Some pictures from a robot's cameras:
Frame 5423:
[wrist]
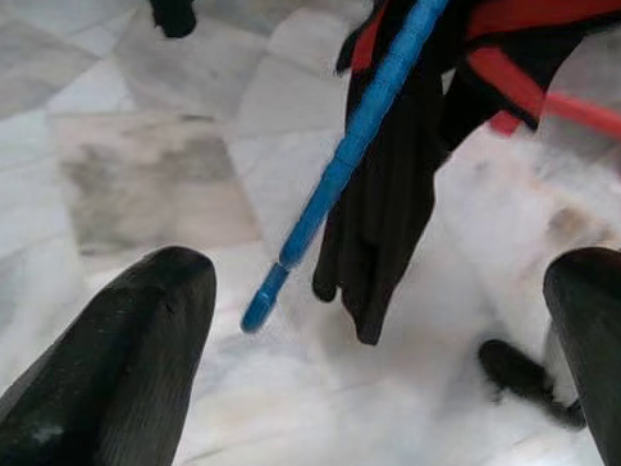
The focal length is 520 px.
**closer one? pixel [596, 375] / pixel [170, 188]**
pixel [596, 375]

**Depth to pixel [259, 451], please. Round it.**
75 centimeters

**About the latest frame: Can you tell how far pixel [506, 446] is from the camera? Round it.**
73 centimeters

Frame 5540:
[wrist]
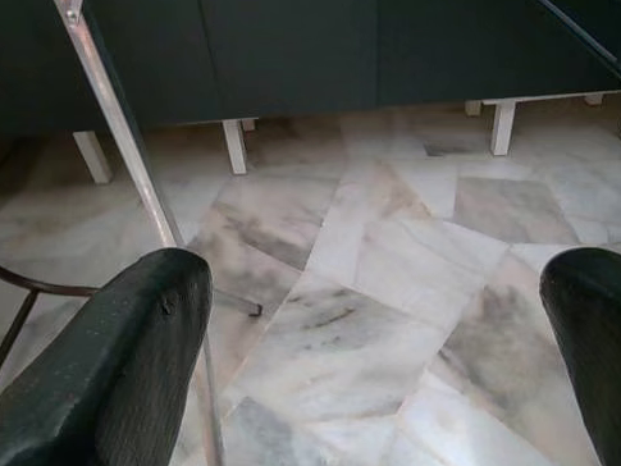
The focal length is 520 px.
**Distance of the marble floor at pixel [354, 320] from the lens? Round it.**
100 centimeters

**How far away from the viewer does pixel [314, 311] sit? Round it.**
103 centimeters

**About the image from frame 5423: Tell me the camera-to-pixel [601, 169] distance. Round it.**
94 centimeters

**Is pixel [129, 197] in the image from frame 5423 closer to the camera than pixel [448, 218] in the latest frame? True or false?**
true

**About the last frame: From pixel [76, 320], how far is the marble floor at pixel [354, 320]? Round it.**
95 centimeters

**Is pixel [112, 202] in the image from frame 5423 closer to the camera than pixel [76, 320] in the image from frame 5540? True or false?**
false

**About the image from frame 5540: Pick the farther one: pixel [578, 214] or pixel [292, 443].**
pixel [578, 214]

